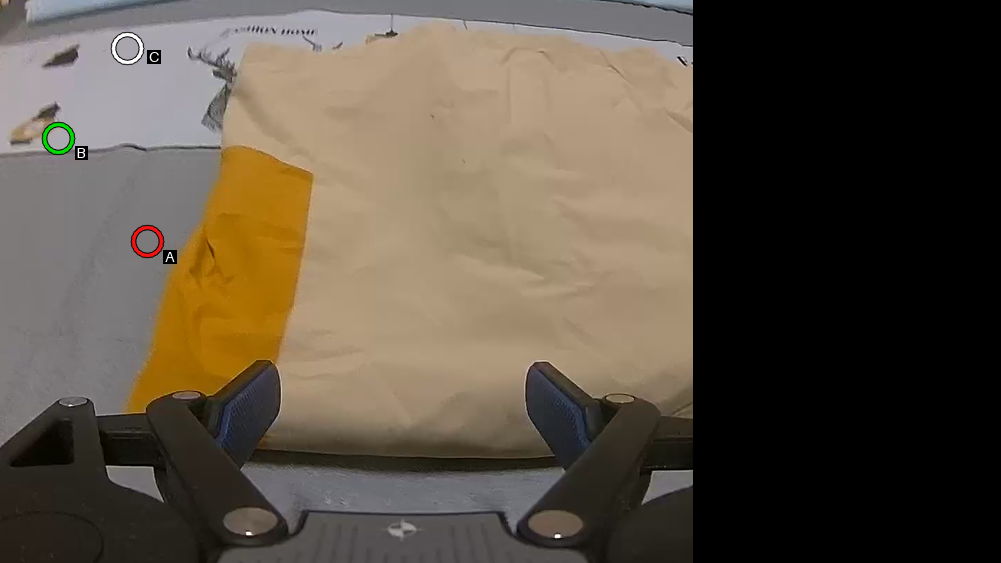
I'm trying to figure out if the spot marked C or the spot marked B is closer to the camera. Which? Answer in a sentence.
The spot marked B sits closer.
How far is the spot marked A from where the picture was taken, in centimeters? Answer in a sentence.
The depth is 35.2cm.
